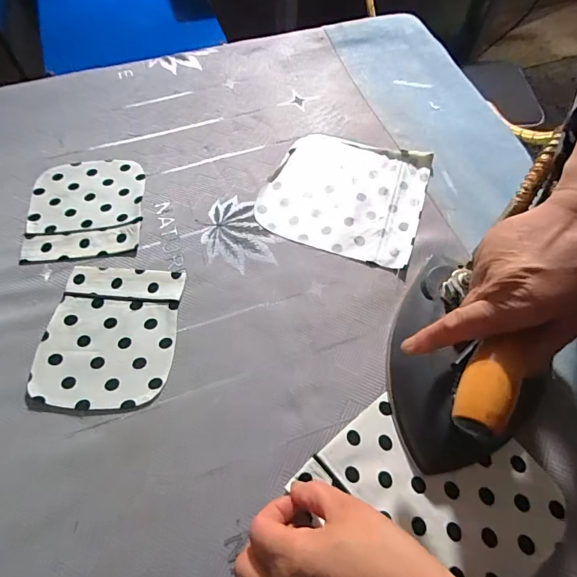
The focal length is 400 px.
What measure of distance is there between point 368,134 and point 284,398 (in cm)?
34.4

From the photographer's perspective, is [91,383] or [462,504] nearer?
[462,504]

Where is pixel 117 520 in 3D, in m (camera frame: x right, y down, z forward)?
(-0.126, 0.172, 0.293)

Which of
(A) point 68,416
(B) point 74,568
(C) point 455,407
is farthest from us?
(A) point 68,416

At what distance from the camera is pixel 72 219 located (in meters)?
0.434

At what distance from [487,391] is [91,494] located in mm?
292

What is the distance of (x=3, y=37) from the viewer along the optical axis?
809 mm

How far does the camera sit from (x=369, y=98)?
1.733 feet

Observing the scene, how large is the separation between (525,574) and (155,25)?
121.8cm

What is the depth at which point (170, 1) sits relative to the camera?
3.348 ft

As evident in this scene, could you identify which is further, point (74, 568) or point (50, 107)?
point (50, 107)

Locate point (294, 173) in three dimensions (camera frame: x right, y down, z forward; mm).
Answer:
(7, -134, 464)

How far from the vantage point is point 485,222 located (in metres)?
0.424

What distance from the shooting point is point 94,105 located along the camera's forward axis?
1.710 ft

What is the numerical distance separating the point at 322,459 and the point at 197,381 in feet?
0.407

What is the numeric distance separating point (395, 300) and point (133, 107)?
422 millimetres

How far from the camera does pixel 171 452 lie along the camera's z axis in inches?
12.64

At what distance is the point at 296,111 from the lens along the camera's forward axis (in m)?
0.520

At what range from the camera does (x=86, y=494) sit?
30.2cm

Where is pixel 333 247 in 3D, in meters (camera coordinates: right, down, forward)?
(0.048, -0.043, 0.418)

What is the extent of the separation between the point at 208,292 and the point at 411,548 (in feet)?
0.870

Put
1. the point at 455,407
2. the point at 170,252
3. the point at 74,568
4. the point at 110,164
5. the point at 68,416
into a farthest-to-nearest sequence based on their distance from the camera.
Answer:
the point at 110,164
the point at 170,252
the point at 68,416
the point at 74,568
the point at 455,407

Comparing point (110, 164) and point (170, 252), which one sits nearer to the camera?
point (170, 252)
